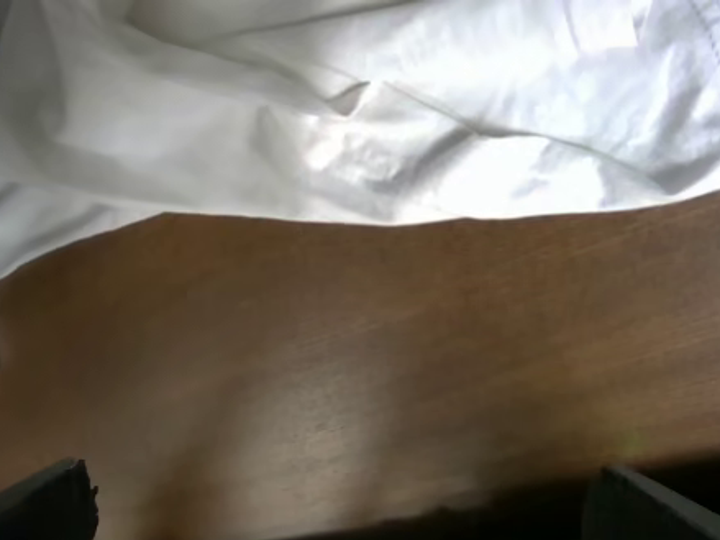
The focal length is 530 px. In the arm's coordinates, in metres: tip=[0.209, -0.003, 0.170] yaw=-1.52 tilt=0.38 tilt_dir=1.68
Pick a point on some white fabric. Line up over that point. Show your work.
White fabric: at (356, 112)
Going straight down, the gripper lands at: (486, 211)
Gap right in the picture ~ -0.065 m
Gap up in the picture ~ 0.040 m
Picture right, in the arm's axes = (cos(yaw), sin(yaw)) = (cos(-1.52), sin(-1.52)) = (0.051, -0.999)
Picture up, in the arm's axes = (-sin(yaw), cos(yaw)) = (0.999, 0.051)
Move = gap right * picture right + gap up * picture up = -0.065 * (0.051, -0.999) + 0.040 * (0.999, 0.051) = (0.037, 0.067) m
Target = tip + move = (0.209, -0.003) + (0.037, 0.067) = (0.246, 0.064) m
Length of the move = sqrt(0.037**2 + 0.067**2) = 0.077 m
Lined up to begin with (within 0.02 m)? 0.077 >= 0.02, so no
